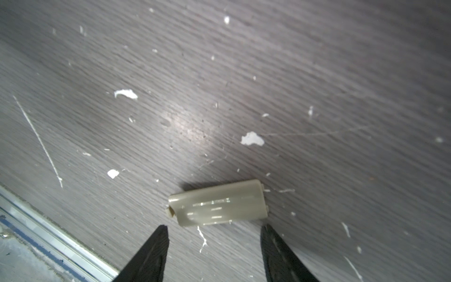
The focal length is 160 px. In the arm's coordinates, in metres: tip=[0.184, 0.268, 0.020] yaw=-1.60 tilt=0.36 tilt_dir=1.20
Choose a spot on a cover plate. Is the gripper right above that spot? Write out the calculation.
Cover plate: at (217, 204)
Where the gripper would land: (215, 226)
Offset right in the image ≈ 0.001 m
Offset up in the image ≈ 0.016 m
Image right, in the arm's axes = (cos(yaw), sin(yaw)) = (cos(-1.60), sin(-1.60)) = (-0.029, -1.000)
Image up, in the arm's axes = (-sin(yaw), cos(yaw)) = (1.000, -0.029)
Move = offset right × image right + offset up × image up = 0.001 × (-0.029, -1.000) + 0.016 × (1.000, -0.029) = (0.016, -0.001) m
Target = tip + move = (0.184, 0.268) + (0.016, -0.001) = (0.200, 0.267) m
Distance to move = √(0.016² + (-0.001)²) = 0.016 m
Lined up (within 0.02 m)? 0.016 < 0.02, so yes
